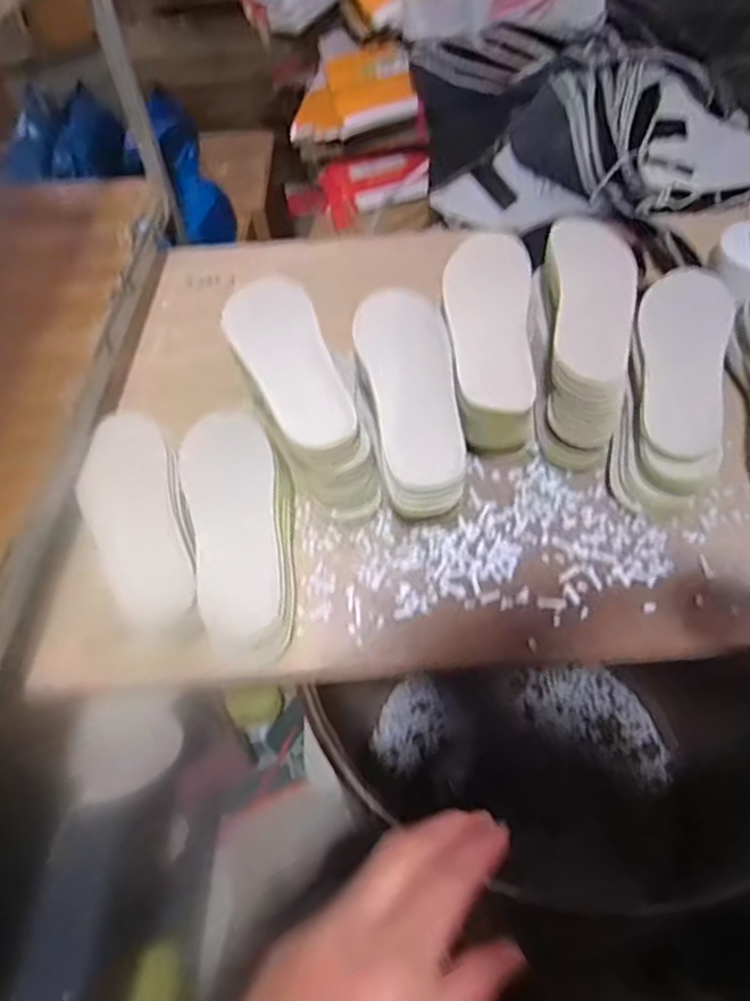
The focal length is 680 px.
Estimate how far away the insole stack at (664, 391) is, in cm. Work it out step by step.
Opposite edges: (703, 269), (655, 514)
Real span ≈ 24.5 cm
Span in the image = sqrt((703 - 655)^2 + (514 - 269)^2) = 250 px
Distance from the camera = focal length * real span / span in the image = 680 * 24.5 / 250 = 66.6 cm
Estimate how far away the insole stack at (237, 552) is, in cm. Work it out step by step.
Opposite edges: (225, 410), (261, 664)
Real span ≈ 22.9 cm
Span in the image = sqrt((261 - 225)^2 + (664 - 410)^2) = 257 px
Distance from the camera = focal length * real span / span in the image = 680 * 22.9 / 257 = 60.6 cm
